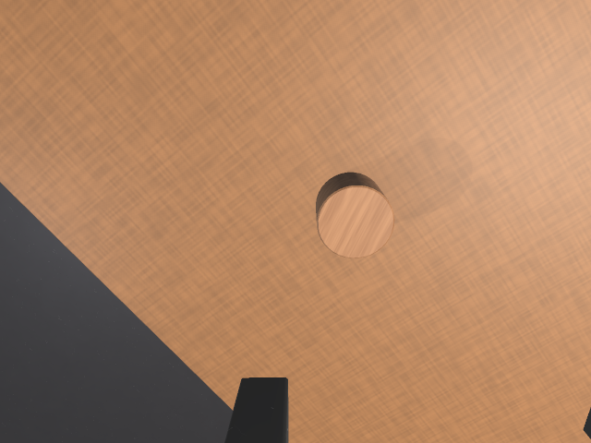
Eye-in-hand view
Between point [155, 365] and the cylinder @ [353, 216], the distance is one thousand one hundred forty-seven millimetres.
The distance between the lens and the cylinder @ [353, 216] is two hundred forty-four millimetres.
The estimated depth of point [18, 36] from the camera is two hundred fifty-five millimetres.
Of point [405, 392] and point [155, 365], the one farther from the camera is point [155, 365].
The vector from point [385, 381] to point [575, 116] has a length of two hundred fifty-one millimetres.
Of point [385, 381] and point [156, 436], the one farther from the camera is point [156, 436].
